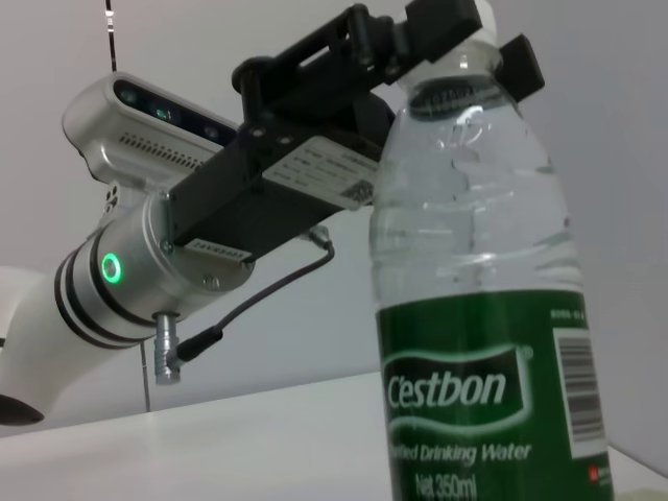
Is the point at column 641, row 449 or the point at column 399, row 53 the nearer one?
point at column 399, row 53
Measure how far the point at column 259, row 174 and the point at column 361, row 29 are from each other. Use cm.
6.8
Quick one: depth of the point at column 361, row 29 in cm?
17.9
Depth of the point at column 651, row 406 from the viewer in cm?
57.3
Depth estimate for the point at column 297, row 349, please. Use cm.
80.6
